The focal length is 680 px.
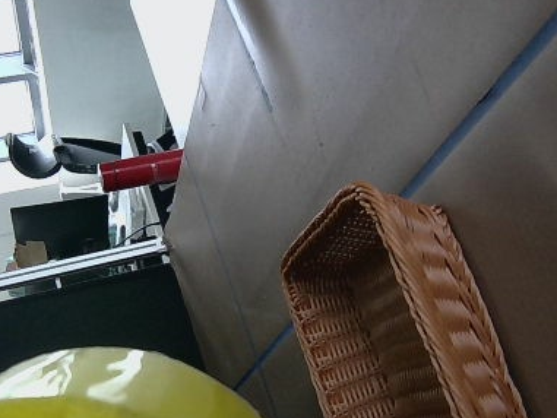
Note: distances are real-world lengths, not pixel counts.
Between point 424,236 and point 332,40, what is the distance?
0.733 ft

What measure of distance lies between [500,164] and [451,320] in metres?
0.109

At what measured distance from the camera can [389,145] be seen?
56.8cm

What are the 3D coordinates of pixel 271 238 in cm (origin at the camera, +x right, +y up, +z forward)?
(-1.0, -3.9, 88.6)

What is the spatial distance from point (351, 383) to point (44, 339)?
3.215 ft

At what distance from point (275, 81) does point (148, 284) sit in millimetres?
877

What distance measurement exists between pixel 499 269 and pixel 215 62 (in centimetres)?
58.5

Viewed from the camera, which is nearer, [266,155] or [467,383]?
[467,383]

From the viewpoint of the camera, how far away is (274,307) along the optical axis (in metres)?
0.932

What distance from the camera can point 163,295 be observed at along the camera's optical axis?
1522 millimetres

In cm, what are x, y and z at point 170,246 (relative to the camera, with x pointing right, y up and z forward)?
(-24.7, -8.5, 152.9)

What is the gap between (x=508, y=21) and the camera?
41.7 centimetres

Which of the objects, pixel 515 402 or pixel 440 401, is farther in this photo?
pixel 440 401

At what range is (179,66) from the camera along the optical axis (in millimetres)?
1506

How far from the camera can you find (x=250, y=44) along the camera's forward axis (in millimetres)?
807

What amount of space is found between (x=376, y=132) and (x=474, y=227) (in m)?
0.136

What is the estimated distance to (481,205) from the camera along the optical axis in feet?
1.552

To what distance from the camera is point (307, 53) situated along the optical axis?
0.673m

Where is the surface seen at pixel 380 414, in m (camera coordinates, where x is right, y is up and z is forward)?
(0.096, -0.194, 0.637)

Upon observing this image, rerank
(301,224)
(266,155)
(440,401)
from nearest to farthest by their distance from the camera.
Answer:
(440,401) → (301,224) → (266,155)

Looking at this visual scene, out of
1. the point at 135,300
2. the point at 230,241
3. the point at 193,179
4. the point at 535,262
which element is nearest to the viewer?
the point at 535,262

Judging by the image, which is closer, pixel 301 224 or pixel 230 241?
pixel 301 224

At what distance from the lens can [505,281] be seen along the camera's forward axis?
46.7cm
